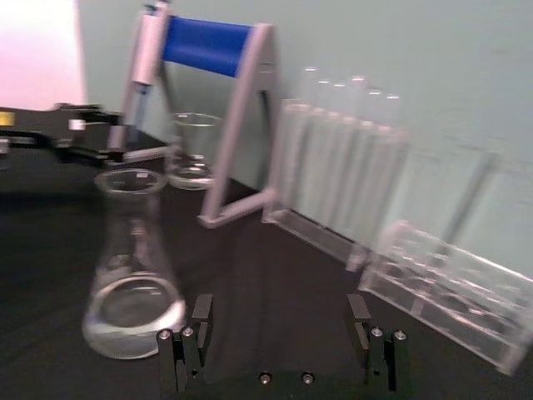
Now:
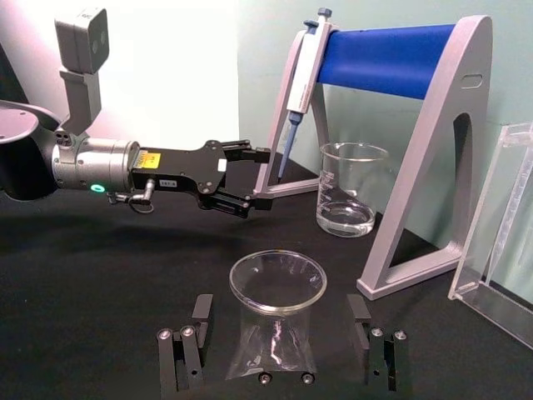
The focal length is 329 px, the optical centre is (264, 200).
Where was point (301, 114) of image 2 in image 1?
[147, 85]
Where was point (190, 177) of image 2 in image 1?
[45, 134]
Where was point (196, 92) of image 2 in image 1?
[28, 57]
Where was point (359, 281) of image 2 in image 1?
[199, 216]
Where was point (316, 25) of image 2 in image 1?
[155, 8]
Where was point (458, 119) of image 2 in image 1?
[262, 94]
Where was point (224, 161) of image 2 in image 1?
[76, 121]
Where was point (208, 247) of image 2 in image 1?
[67, 205]
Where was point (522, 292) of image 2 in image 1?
[309, 213]
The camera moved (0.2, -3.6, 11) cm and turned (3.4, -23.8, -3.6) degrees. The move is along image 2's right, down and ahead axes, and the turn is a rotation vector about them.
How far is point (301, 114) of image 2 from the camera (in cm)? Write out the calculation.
Match in image 1: (147, 85)
Lens distortion: small
Corrected for the turn = (147, 85) rotated by (-3.4, 23.8, 3.6) degrees = (295, 109)
Disparity in x = 295 - 301 = -6 px, too small to triangulate
Depth by eye ≈ 47.1 cm
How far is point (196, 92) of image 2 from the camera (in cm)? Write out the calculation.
Match in image 1: (28, 57)
Lens distortion: small
Corrected for the turn = (28, 57) rotated by (-3.4, 23.8, 3.6) degrees = (204, 93)
Disparity in x = 204 - 196 = 8 px, too small to triangulate
Depth by eye ≈ 100.5 cm
